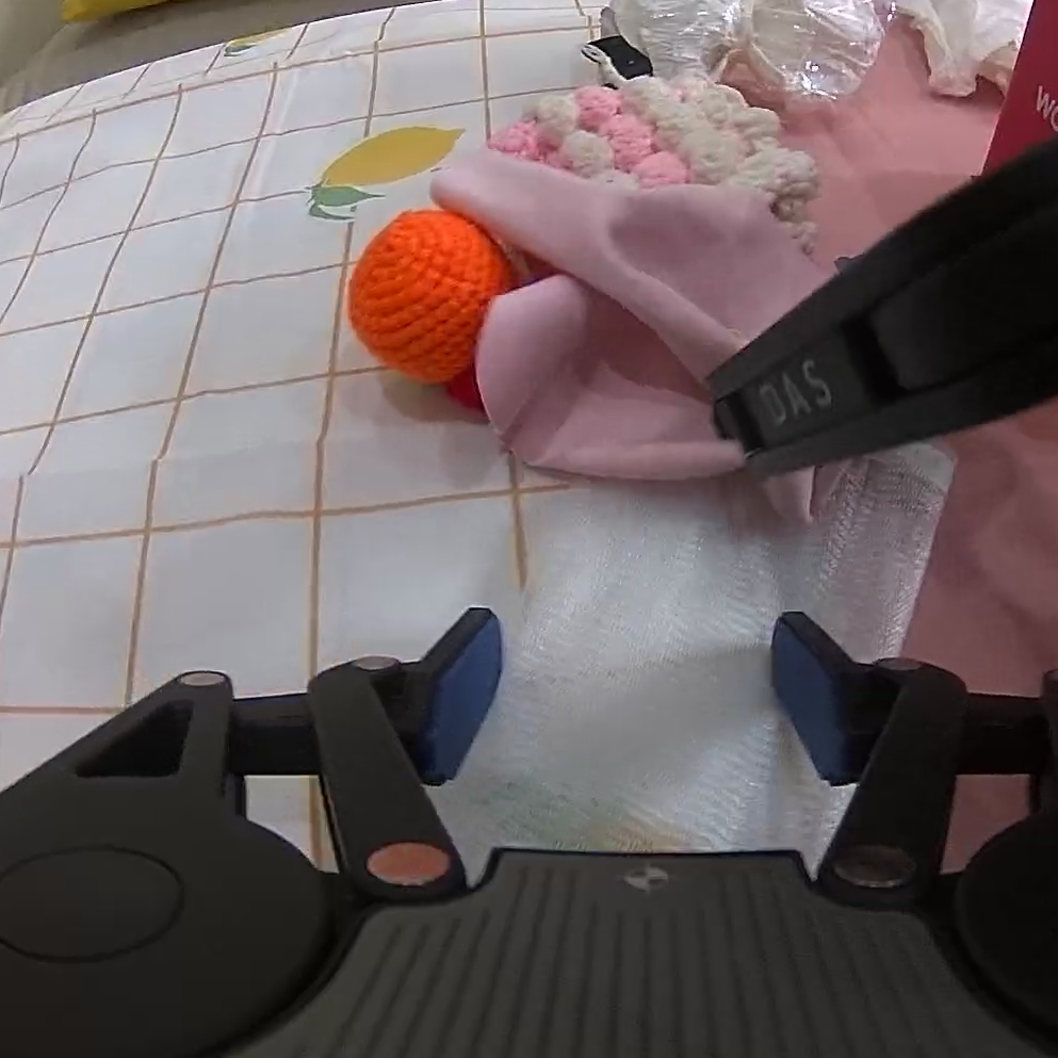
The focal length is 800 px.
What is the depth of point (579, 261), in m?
0.18
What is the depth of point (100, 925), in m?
0.04
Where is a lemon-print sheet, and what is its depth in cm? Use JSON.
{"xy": [108, 264], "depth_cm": 24.5}
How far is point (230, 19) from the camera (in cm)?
39.2
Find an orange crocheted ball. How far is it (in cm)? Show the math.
Location: (427, 293)
Opposite edges: (405, 376), (457, 212)
Size in the image = √((457 - 405)² + (376 - 212)²) = 172 px
Real size ≈ 4.1 cm
Distance = focal length · real size / size in the image = 800 · 4.1 / 172 = 19.1 cm
